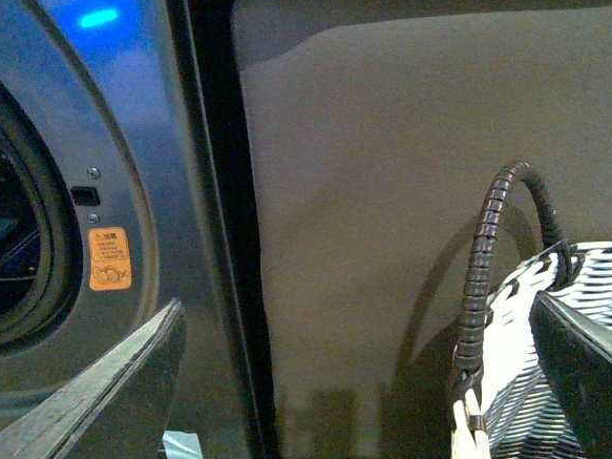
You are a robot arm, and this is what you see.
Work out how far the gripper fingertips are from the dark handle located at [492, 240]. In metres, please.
Approx. 0.123 metres.
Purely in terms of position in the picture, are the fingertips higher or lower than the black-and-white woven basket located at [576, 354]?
Higher.
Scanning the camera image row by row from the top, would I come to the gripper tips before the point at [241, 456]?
Yes.
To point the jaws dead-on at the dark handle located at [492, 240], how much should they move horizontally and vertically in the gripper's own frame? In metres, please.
0.076 metres right; 0.040 metres down.
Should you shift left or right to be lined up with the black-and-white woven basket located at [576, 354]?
Right.
